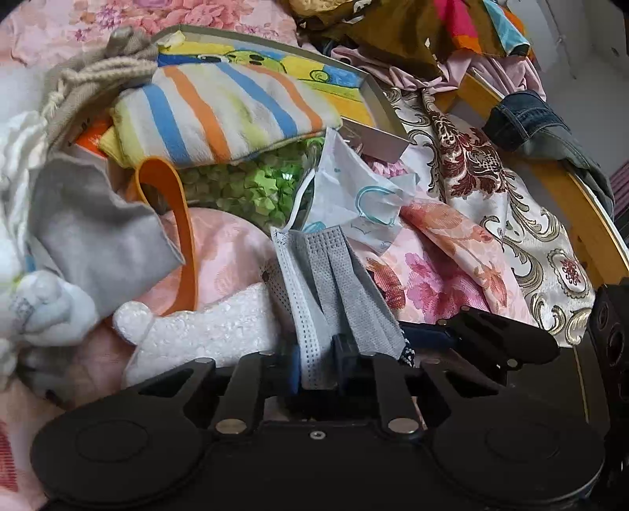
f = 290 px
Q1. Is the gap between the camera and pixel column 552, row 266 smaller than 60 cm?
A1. Yes.

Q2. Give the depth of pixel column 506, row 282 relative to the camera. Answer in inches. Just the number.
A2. 9.6

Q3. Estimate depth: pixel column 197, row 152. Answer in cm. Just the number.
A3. 13.7

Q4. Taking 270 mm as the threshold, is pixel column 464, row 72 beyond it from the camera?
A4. Yes.

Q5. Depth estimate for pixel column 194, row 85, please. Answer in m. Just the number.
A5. 0.147

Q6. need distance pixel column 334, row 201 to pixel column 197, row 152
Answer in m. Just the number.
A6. 0.091

